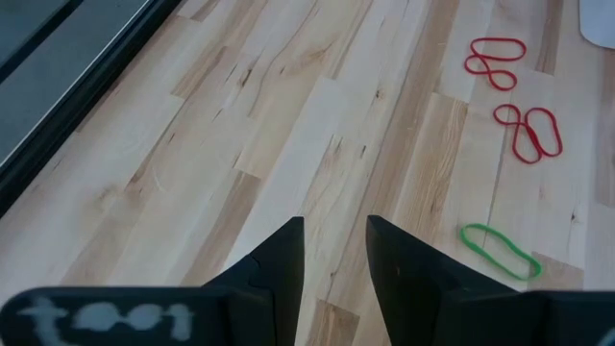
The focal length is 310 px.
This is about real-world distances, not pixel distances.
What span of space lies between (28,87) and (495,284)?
1.969 meters

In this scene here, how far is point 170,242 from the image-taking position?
298 millimetres

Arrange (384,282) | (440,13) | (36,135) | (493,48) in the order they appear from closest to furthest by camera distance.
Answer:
(384,282) < (36,135) < (493,48) < (440,13)

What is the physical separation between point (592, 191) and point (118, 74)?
1.787 feet

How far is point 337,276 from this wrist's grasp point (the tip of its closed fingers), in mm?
190

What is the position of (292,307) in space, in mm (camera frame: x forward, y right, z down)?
(77, -4, 32)

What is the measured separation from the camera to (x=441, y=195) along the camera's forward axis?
1.034 feet

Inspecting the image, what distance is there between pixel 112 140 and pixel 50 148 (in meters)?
0.064

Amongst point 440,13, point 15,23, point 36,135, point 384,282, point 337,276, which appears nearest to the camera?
point 384,282

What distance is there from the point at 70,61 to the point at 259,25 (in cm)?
158.0

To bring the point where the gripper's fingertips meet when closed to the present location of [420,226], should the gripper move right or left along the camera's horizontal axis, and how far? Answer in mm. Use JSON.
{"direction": "right", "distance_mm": 98}

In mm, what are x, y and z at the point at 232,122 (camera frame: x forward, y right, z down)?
(351, -87, -60)

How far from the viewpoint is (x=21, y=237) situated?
0.300 metres

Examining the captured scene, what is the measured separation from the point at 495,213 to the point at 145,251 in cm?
34.2

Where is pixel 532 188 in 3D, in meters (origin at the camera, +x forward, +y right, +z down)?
(0.317, 0.230, 0.013)

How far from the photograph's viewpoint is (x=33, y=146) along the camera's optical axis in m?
0.324

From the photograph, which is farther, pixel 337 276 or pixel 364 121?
pixel 364 121

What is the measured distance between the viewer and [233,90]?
36.9cm

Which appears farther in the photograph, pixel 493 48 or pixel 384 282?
pixel 493 48

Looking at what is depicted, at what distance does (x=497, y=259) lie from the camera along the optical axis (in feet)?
0.949

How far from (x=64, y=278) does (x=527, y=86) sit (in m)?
0.533

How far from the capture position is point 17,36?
1567mm

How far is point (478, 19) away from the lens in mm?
414

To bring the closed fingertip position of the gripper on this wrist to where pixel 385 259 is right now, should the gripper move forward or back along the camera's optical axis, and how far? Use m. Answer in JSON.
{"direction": "back", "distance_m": 0.024}

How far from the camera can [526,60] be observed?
1.264 feet

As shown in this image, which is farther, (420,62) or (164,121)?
(420,62)

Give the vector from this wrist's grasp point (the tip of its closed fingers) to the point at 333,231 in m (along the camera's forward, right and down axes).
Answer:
(0.192, 0.013, 0.034)
